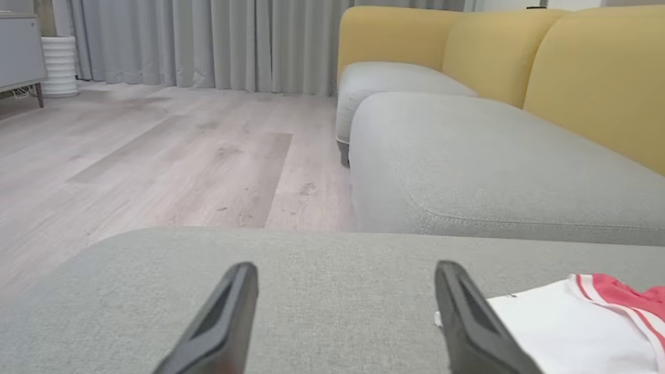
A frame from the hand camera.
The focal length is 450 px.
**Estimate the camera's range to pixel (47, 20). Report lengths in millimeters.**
2902 mm

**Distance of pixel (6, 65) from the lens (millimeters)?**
2316 mm

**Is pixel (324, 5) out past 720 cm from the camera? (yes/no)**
No

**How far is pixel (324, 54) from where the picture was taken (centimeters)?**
367.9 cm

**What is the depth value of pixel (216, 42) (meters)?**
3.622 m

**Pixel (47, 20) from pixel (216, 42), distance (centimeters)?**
112.7 cm

